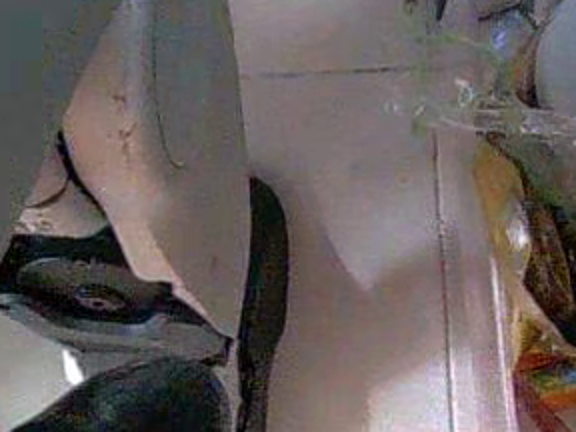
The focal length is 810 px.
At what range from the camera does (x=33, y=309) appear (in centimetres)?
28.6

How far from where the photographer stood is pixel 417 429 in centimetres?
56.1

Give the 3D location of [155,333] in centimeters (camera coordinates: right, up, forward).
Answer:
(-4.5, -4.0, 28.6)

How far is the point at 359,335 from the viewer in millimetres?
582

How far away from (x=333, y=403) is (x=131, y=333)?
316mm

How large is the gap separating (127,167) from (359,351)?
40.8 centimetres

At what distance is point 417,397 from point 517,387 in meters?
0.246

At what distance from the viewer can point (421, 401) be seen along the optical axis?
0.565 meters

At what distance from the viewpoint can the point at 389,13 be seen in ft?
1.919

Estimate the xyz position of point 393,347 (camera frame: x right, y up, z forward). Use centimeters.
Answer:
(7.5, -9.4, 57.7)

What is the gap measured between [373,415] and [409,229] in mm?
137

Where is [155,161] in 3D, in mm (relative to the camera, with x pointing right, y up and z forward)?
(-30, 12, 199)

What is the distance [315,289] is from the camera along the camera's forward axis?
58.8 cm

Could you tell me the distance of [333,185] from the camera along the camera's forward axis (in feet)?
1.942

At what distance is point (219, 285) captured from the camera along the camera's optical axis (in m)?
0.269

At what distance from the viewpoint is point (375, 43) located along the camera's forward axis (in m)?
0.588
